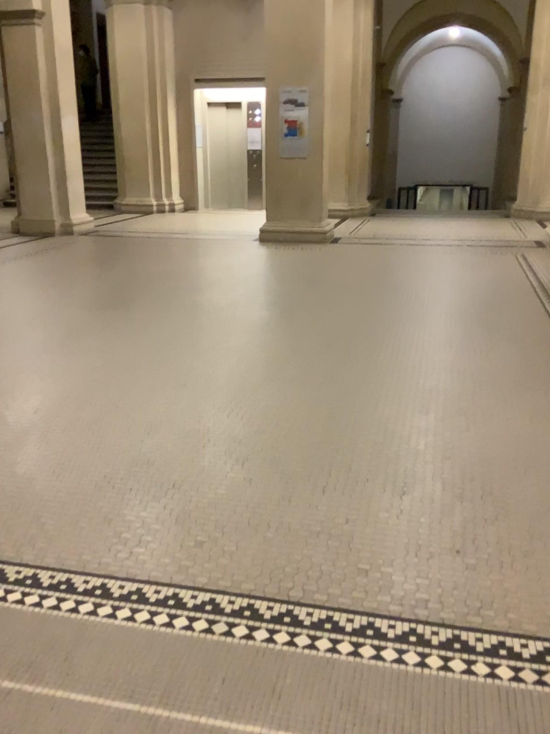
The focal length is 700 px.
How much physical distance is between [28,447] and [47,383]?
877 millimetres

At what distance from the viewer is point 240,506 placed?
279cm

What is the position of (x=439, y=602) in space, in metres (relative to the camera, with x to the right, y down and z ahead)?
(0.52, 0.74, 2.22)

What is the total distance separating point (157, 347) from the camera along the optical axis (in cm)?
486

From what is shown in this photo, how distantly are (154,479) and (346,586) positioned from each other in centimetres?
106

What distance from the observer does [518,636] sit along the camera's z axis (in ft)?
6.76

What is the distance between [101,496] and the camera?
288 cm

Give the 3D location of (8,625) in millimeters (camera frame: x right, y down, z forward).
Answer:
(-801, 778, 2122)

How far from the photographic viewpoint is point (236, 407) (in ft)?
12.5

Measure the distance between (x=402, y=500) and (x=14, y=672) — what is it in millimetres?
1558

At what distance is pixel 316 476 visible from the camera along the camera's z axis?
304 cm

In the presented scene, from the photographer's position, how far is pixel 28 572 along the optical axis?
7.82 feet

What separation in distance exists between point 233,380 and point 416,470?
1469 millimetres

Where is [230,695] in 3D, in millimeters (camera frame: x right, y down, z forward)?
(-117, 859, 1847)

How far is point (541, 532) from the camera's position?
8.54 feet

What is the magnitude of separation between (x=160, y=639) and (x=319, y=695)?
50 centimetres

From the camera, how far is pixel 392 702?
1.83m

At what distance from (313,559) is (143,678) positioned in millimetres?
745
